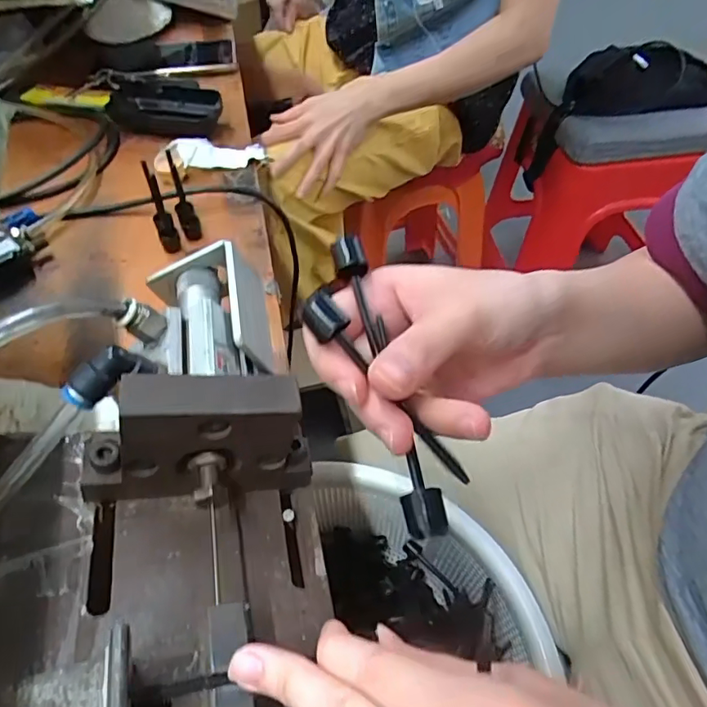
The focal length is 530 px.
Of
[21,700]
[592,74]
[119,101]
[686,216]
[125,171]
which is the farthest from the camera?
[592,74]

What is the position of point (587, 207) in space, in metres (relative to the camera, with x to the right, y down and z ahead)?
(0.436, -0.273, 0.998)

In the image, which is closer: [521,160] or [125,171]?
[125,171]

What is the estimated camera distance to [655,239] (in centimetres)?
33.7

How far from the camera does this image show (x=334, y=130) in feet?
2.187

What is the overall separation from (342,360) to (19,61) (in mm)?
605

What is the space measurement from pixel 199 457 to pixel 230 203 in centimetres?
29.1

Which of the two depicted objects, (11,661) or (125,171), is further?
(125,171)

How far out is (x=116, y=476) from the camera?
0.232 meters

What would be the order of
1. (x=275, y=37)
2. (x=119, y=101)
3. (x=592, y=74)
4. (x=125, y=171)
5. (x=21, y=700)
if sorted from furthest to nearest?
(x=275, y=37) → (x=592, y=74) → (x=119, y=101) → (x=125, y=171) → (x=21, y=700)

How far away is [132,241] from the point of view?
16.77 inches

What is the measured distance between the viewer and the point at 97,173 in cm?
48.6

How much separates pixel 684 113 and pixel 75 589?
1.119 meters

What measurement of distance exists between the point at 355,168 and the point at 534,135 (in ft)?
1.872

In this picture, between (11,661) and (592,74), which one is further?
(592,74)

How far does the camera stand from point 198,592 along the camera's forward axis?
22.8 cm

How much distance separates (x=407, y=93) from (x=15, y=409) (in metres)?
0.616

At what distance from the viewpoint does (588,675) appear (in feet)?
1.190

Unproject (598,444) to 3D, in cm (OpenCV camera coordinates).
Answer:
(20.5, 7.6, 44.3)

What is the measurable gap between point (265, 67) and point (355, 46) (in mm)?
278

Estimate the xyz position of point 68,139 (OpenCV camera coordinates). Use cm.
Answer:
(-28.7, -21.5, 53.5)

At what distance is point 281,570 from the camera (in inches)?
9.62

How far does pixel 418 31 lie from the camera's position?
77.9 centimetres
